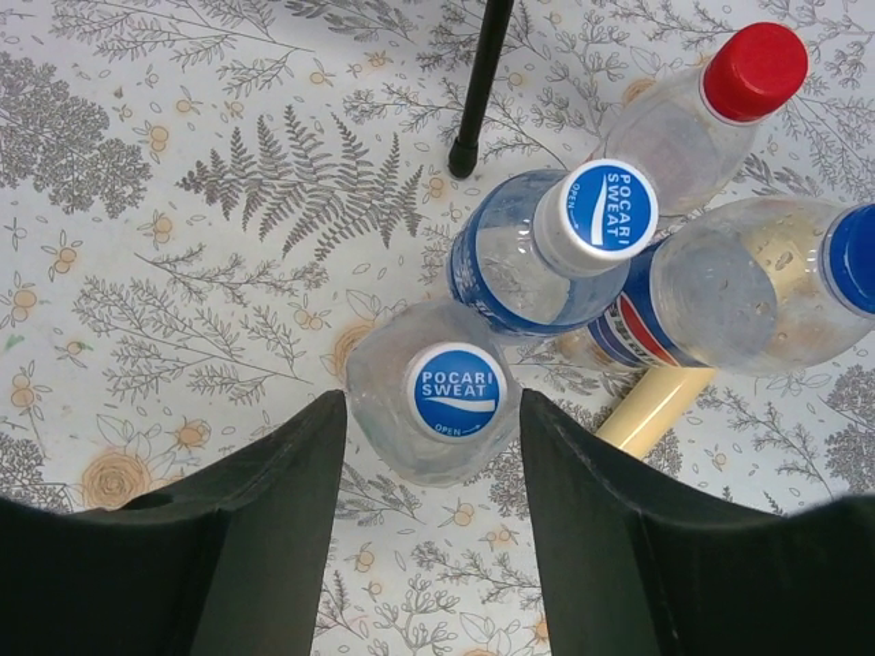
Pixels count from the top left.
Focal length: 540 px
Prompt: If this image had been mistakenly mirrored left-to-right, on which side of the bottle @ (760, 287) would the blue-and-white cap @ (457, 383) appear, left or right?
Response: right

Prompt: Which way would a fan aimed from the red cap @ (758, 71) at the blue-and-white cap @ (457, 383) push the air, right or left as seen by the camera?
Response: left

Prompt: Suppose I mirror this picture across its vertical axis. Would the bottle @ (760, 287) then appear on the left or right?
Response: left

